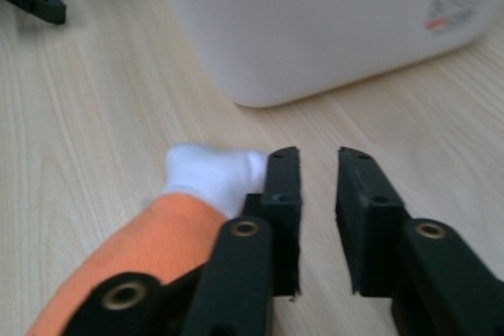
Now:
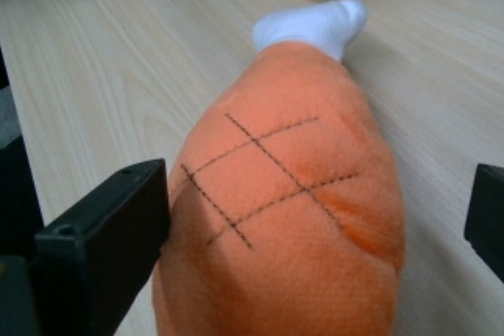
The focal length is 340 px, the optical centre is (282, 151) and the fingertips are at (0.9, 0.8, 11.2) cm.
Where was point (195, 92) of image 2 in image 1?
[107, 193]
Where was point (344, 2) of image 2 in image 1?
[251, 155]
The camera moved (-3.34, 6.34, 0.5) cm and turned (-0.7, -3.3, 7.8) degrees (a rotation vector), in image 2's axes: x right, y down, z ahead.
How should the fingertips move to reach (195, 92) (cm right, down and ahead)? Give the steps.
Same point in image 1: (107, 193)
Lens distortion: small
With the camera's turn undone = (107, 193) rotated by (0.7, 3.3, -7.8) degrees = (138, 209)
Shift in y = 209 - 92 = 117 px
Pixels from centre = 209 - 151 = 58 px
Depth = (focal length × move down - pixels from centre × move ahead) / shift = (340 × 6.34 - 58 × 0.5) / 117 = (2155.6 - 29) / 117 = 2126.6 / 117 = 18.2 cm
Right of the camera = (x - centre x) × depth / focal length = (195 - 282) × 18.2 / 340 = -4.7 cm
Down from the camera = (y - centre y) × depth / focal length = (92 - 151) × 18.2 / 340 = -3.2 cm
Offset = (right, down, depth) - fingertips = (-4.7, -3.2, 18.2) - (0.9, 0.8, 11.2) = (-5.6, -4.0, 7.0) cm
Between the fingers? no
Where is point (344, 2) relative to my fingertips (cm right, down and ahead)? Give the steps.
Same point in image 1: (251, 155)
Lens distortion: small
With the camera's turn undone = (251, 155) rotated by (0.7, 3.3, -7.8) degrees = (271, 154)
Shift in y = 154 - 2 = 152 px
Pixels from centre = 154 - 151 = 3 px
Depth = (focal length × move down - pixels from centre × move ahead) / shift = (340 × 6.34 - 3 × 0.5) / 152 = (2155.6 - 1.5) / 152 = 2154.1 / 152 = 14.2 cm
Right of the camera = (x - centre x) × depth / focal length = (344 - 282) × 14.2 / 340 = 2.6 cm
Down from the camera = (y - centre y) × depth / focal length = (2 - 151) × 14.2 / 340 = -6.2 cm
Offset = (right, down, depth) - fingertips = (2.6, -6.2, 14.2) - (0.9, 0.8, 11.2) = (1.7, -7.0, 3.0) cm
Between the fingers? no
